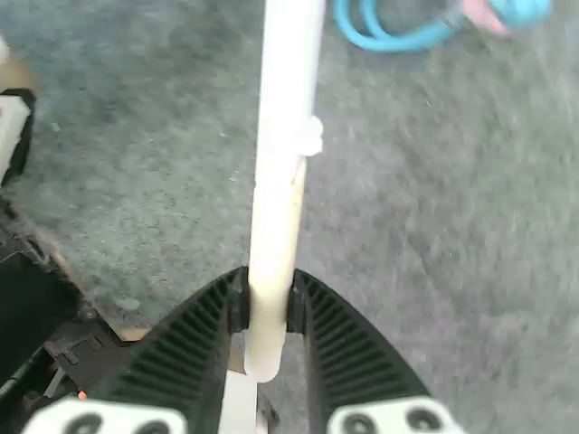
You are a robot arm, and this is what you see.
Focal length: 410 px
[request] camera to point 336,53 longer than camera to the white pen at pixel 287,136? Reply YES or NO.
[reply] YES.
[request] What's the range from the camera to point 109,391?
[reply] Approx. 7.9 centimetres.
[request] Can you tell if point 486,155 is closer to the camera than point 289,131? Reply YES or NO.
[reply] NO.
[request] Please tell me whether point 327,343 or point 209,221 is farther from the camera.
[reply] Point 209,221.
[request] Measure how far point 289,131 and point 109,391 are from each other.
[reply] Approx. 7.0 centimetres.
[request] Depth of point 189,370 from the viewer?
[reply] Approx. 8.7 centimetres.
